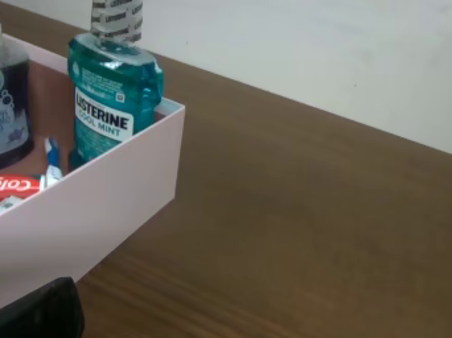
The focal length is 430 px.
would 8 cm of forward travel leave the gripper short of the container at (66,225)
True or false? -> True.
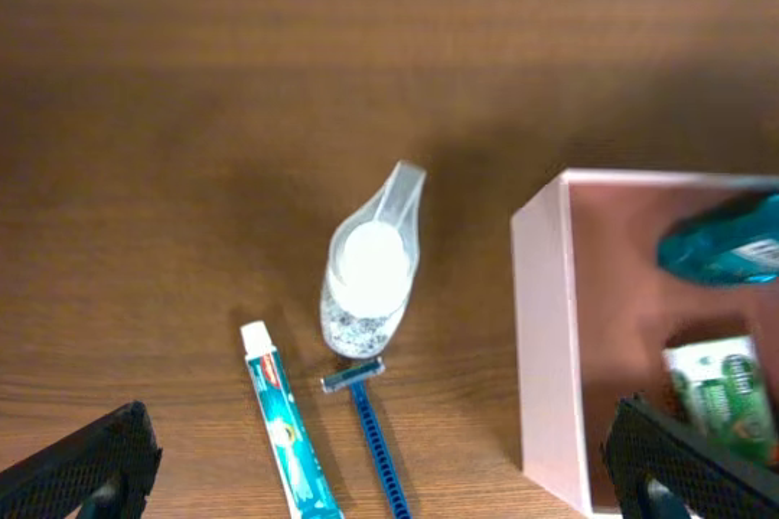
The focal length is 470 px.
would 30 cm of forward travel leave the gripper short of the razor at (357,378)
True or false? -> False.
